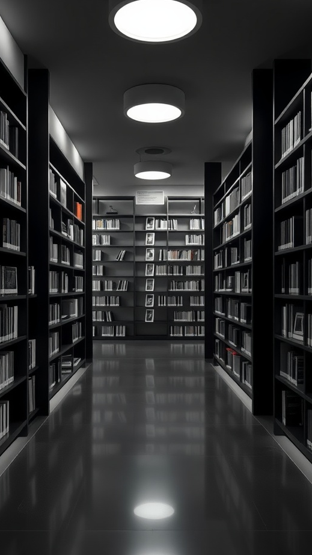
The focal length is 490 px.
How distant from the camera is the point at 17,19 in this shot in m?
3.98

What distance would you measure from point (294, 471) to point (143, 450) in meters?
1.13

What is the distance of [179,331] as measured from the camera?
38.5ft

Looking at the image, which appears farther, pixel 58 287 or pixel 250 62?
pixel 58 287

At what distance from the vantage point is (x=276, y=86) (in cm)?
451

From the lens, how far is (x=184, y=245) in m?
12.2

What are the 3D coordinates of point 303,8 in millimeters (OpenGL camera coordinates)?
(1154, 2096, -3869)

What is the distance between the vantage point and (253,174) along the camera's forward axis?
16.2 ft

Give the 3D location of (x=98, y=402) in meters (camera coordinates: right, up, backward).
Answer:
(-0.63, -1.38, -5.39)

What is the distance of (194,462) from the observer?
347 cm

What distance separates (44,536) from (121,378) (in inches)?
174

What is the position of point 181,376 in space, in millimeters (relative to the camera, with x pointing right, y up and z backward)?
(361, -1420, -6979)

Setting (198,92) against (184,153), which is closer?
(198,92)

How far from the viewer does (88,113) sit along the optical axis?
6.32 m

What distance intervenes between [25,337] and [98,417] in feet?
4.04

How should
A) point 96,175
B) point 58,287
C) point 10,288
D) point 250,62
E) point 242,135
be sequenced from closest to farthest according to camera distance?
point 10,288 < point 250,62 < point 58,287 < point 242,135 < point 96,175

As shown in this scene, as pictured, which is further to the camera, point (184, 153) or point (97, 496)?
point (184, 153)

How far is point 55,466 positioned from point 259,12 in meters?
3.79

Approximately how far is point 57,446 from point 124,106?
381cm

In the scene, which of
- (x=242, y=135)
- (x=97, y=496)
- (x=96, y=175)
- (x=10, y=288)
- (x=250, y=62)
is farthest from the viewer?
(x=96, y=175)

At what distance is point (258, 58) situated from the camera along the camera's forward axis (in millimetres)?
4746

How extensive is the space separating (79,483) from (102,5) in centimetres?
349

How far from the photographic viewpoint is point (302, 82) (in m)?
4.59
